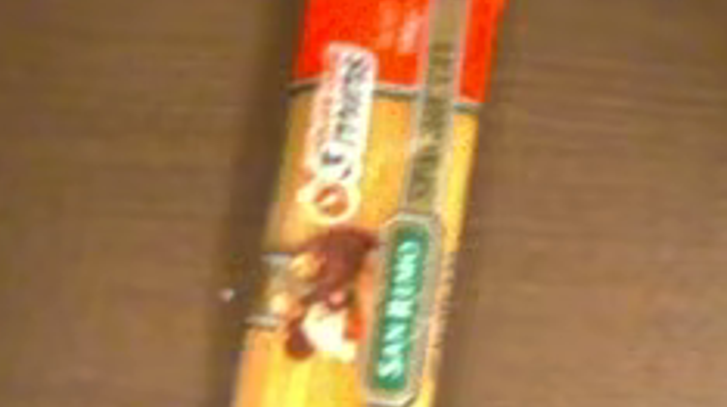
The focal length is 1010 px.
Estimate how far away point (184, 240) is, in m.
0.456
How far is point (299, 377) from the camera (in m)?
0.421
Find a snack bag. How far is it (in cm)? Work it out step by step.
Pixel: (343, 340)
Endpoints: (263, 295), (442, 323)
Span in the image = √((442 − 263)² + (323 − 295)²) = 181 px
Physical span ≈ 7.6 cm
Distance = focal length × physical span / span in the image = 1010 × 7.6 / 181 = 42.4 cm
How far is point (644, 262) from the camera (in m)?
0.461
